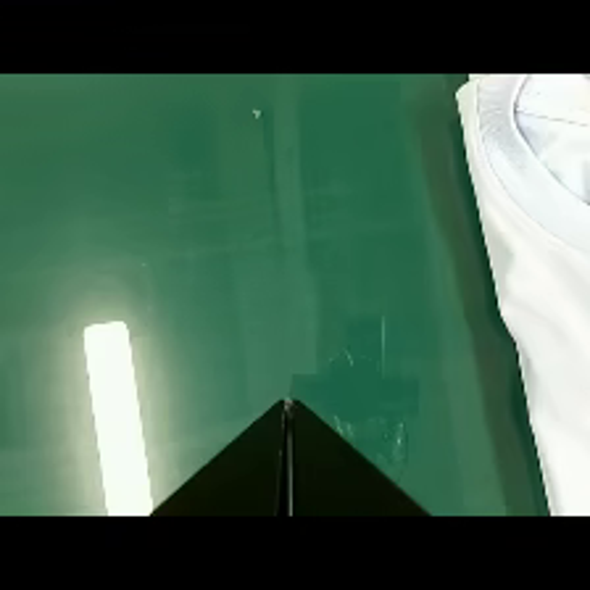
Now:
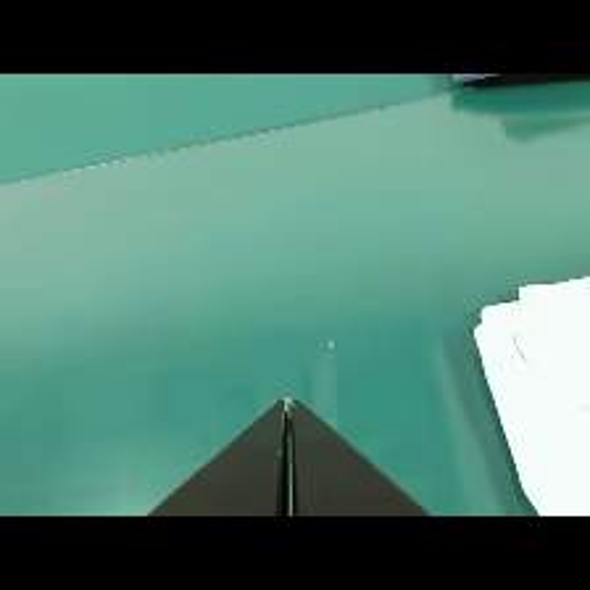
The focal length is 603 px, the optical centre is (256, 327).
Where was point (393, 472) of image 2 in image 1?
[328, 302]
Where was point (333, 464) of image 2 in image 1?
on the gripper
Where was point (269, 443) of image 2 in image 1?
on the gripper
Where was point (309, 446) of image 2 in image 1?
on the gripper
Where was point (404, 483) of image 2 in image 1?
[340, 315]
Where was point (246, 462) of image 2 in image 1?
on the gripper
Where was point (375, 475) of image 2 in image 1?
on the gripper
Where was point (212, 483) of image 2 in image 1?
on the gripper
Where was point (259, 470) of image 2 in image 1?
on the gripper
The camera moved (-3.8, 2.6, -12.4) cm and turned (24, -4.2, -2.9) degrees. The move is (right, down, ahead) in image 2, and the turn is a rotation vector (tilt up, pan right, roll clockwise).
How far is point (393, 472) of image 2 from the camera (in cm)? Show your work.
In image 1: (328, 302)
Lens distortion: small
Without the rotation = (328, 302) rotated by (-24, 4.2, 2.9) degrees = (376, 573)
Parallax in y = 573 - 472 = 101 px
Pixels from centre = 573 - 327 = 246 px
Depth = (focal length * move down - pixels from centre * move ahead) / parallax = (603 * 2.6 - 246 * (-12.4)) / 101 = (1567.8 - (-3050.4)) / 101 = 4618.2 / 101 = 45.7 cm
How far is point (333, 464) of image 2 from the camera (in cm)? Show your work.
In image 1: it moves with the camera, so can't triangulate
Estimated depth: about 12.4 cm
